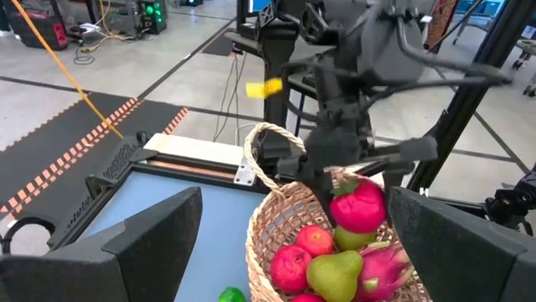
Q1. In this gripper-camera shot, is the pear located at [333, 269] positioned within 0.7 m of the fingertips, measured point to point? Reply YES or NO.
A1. YES.

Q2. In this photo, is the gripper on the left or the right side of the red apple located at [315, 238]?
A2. left

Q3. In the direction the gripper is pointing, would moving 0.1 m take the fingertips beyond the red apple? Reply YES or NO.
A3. NO.

